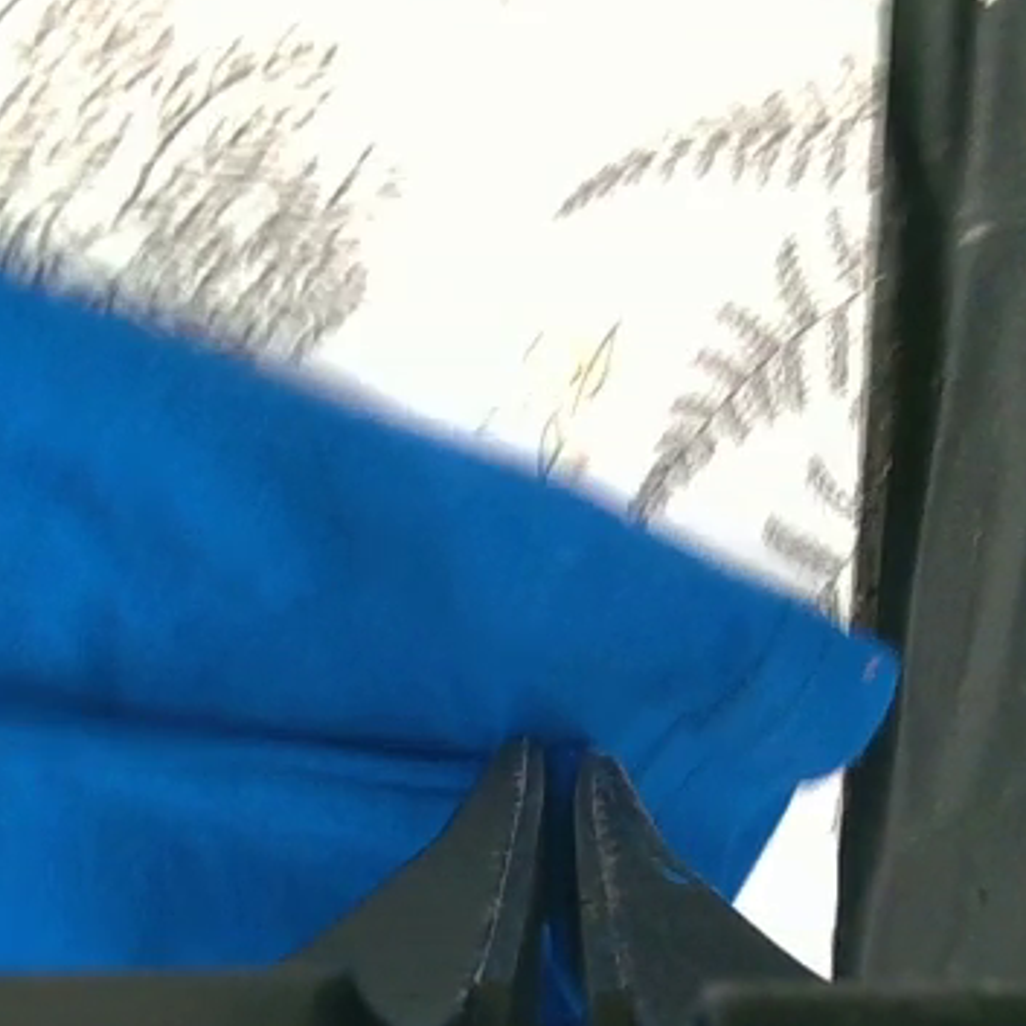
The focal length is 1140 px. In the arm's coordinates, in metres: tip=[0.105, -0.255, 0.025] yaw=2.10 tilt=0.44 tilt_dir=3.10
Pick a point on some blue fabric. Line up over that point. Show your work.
Blue fabric: pixel (85, 643)
Where the gripper would land: (559, 776)
Error right in the image ~ -0.054 m
Error up in the image ~ 0.025 m
Image right, in the arm's axes = (cos(yaw), sin(yaw)) = (cos(2.10), sin(2.10)) = (-0.505, 0.863)
Image up, in the arm's axes = (-sin(yaw), cos(yaw)) = (-0.863, -0.505)
Move = error right * image right + error up * image up = -0.054 * (-0.505, 0.863) + 0.025 * (-0.863, -0.505) = (0.006, -0.059) m
Goal = tip + move = (0.105, -0.255) + (0.006, -0.059) = (0.111, -0.314) m
Length of the move = sqrt(0.006**2 + (-0.059)**2) = 0.059 m
Lined up before the move (within 0.02 m)? 0.059 >= 0.02, so no
